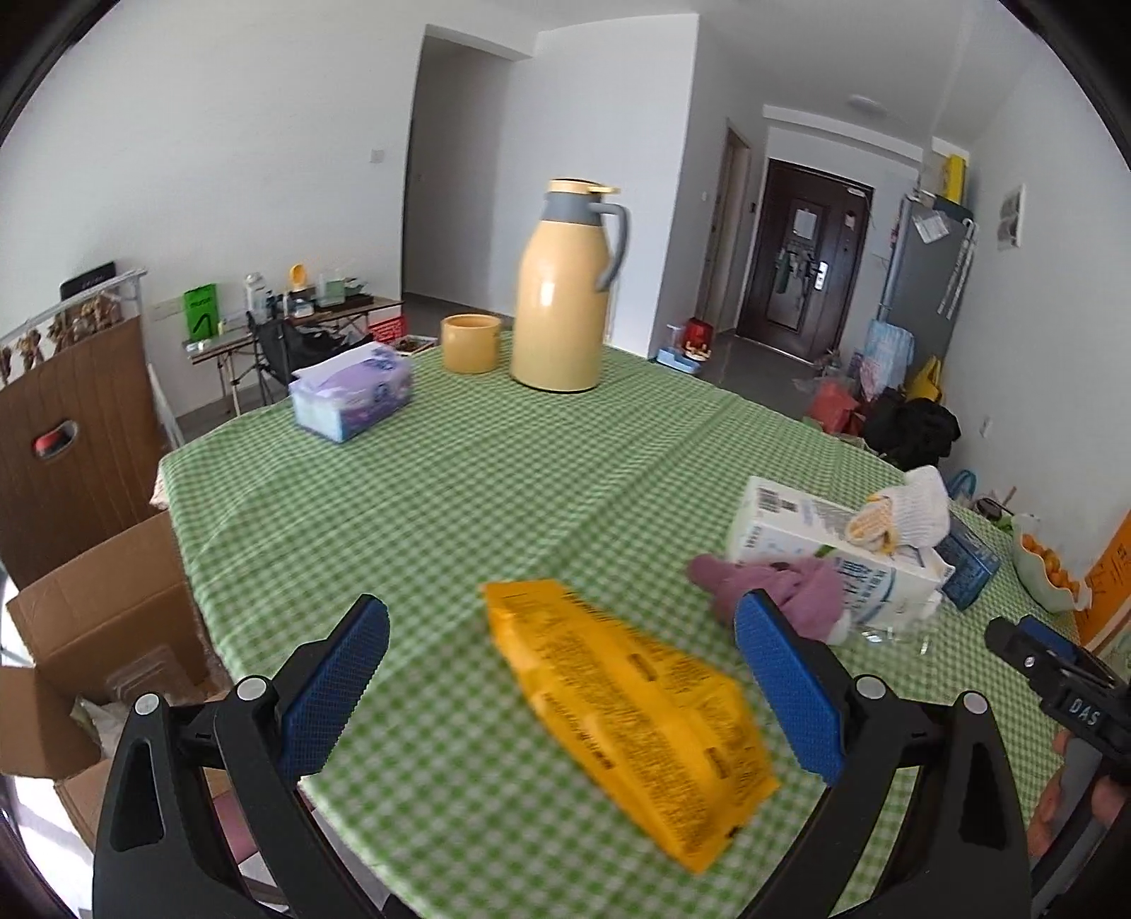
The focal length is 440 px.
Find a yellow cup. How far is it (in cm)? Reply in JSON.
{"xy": [469, 343], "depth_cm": 63.6}
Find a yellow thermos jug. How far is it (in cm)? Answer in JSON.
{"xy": [565, 290], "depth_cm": 55.1}
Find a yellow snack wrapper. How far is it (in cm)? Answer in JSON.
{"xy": [628, 707], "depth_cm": 20.6}
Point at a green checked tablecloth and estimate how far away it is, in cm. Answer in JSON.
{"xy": [452, 495], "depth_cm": 40.4}
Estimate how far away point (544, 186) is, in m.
2.776
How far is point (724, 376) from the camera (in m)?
3.137
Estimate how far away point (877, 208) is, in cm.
292.5
